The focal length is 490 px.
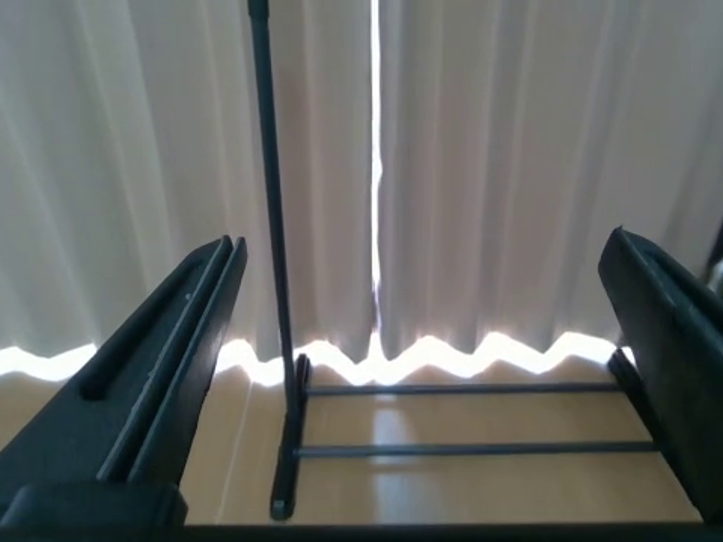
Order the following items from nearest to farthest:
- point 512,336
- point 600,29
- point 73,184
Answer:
point 600,29 < point 73,184 < point 512,336

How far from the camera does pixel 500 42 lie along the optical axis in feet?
2.68

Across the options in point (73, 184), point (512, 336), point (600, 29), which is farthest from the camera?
point (512, 336)

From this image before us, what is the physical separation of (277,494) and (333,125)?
0.66 metres

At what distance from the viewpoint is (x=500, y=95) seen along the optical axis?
867 mm

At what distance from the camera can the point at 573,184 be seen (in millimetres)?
942

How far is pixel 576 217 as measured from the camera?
978 mm

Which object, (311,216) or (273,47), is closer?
(273,47)

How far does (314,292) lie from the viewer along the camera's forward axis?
43.88 inches

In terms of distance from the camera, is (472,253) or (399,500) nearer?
(399,500)

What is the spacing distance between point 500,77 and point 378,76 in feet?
0.70

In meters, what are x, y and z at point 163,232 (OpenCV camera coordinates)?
(-0.391, -0.077, 0.998)

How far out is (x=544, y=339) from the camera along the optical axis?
1128 mm

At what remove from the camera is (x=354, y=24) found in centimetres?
80.0

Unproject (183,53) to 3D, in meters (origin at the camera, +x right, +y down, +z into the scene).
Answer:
(-0.296, -0.363, 0.833)

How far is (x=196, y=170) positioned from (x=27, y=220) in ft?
1.19

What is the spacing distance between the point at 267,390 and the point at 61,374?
1.637 ft

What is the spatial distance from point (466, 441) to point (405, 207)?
0.48 m

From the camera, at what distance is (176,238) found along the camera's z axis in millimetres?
1000

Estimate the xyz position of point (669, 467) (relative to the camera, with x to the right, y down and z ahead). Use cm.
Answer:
(58.7, 37.5, 90.4)

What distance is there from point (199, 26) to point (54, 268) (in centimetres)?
59.4

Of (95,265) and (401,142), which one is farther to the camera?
(95,265)

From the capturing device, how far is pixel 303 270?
1077 millimetres
